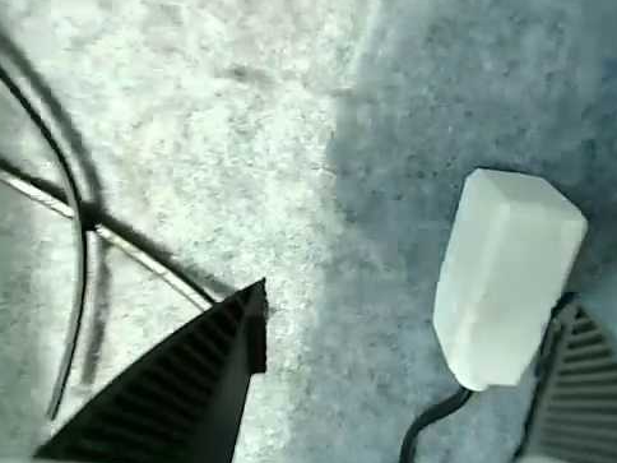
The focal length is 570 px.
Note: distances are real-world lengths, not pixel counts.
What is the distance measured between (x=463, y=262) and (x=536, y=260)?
1.9 centimetres

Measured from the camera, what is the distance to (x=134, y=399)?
9.1 cm

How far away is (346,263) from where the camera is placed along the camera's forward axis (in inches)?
6.41

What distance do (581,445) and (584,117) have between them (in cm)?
8.7

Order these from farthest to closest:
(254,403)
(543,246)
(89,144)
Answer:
(254,403)
(89,144)
(543,246)

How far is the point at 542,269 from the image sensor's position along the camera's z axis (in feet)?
0.426

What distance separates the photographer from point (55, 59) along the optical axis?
13.9 centimetres

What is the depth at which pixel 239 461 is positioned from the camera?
20.0cm

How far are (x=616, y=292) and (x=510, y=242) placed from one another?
0.058 meters

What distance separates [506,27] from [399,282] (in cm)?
7.2

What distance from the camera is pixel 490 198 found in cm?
13.3

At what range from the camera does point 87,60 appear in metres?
0.139

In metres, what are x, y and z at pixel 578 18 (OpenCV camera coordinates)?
(0.061, -0.048, 0.131)

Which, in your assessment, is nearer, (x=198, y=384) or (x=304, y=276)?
(x=198, y=384)

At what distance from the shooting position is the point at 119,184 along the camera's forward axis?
154 millimetres

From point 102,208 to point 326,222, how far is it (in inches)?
2.44

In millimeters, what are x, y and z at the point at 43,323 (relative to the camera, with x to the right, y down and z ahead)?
(-82, 28, 178)

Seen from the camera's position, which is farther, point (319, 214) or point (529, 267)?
point (319, 214)

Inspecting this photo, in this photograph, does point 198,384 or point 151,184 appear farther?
point 151,184

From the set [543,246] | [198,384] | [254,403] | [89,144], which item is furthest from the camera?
[254,403]

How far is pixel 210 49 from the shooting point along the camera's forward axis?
0.136 metres

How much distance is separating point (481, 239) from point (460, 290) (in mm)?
16

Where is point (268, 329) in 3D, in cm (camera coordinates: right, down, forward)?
(-1.2, 3.0, 17.5)
